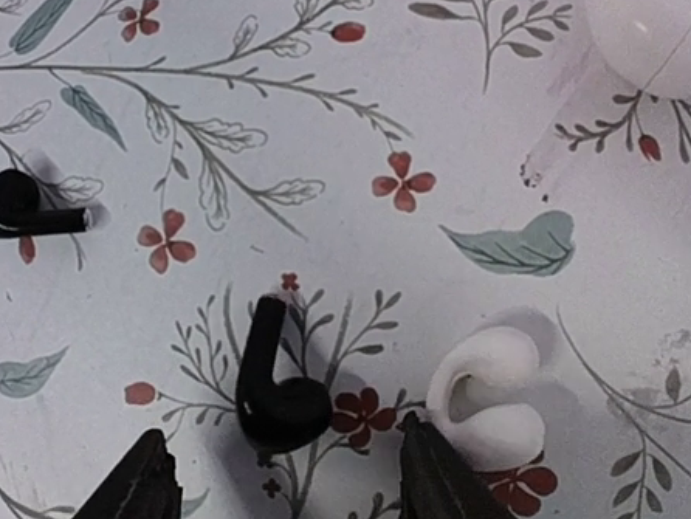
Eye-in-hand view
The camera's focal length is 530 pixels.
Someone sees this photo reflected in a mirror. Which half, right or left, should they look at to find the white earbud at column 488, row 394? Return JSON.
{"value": "left"}
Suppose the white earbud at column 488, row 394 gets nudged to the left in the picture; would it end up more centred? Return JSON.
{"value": "yes"}
